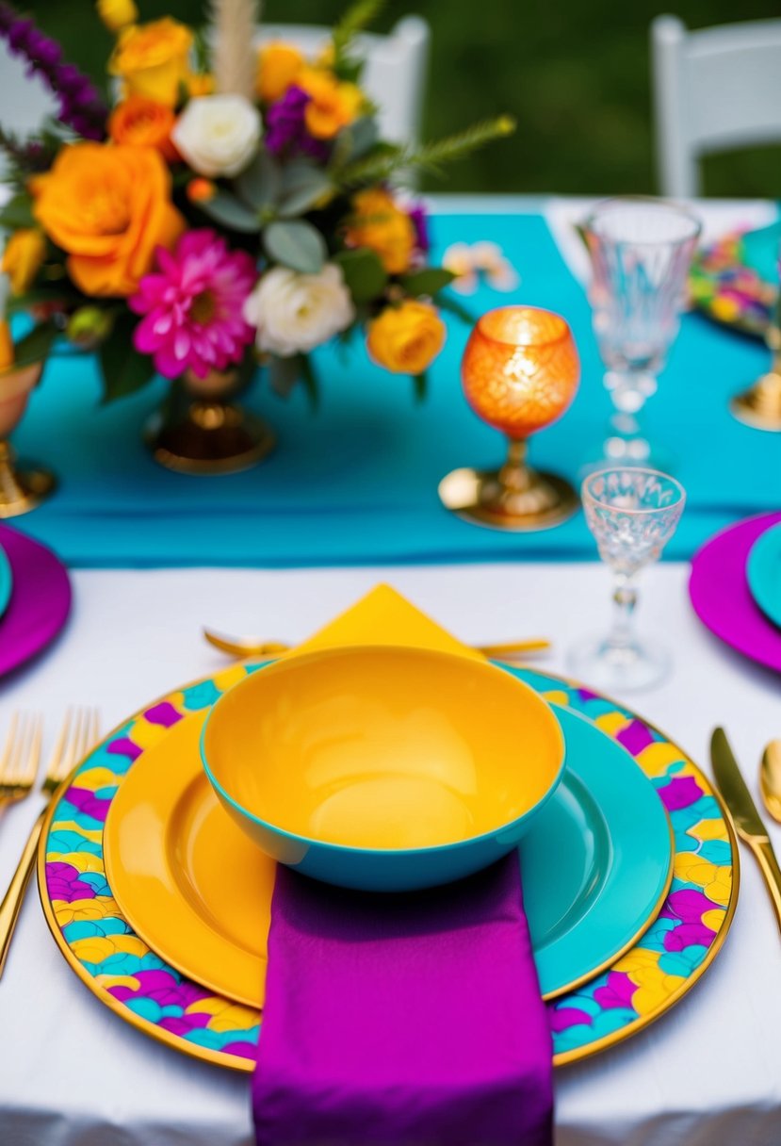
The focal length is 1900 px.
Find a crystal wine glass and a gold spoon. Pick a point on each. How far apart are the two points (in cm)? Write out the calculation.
Crystal wine glass: at (636, 305), depth ≈ 126.0 cm
Gold spoon: at (280, 648), depth ≈ 105.6 cm
Gap in the image plane ≈ 31.3 cm
Depth gap = 126.0 - 105.6 = 20.4 cm
Straight-line distance = √(gap in the image plane² + depth gap²) = √(31.3² + 20.4²) = 37.4 cm
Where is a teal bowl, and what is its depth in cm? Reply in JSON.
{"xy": [382, 763], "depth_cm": 93.8}
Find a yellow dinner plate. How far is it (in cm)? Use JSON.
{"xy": [190, 869], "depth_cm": 88.4}
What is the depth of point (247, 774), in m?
0.901
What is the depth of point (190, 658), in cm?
107.7
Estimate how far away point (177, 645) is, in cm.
108.9
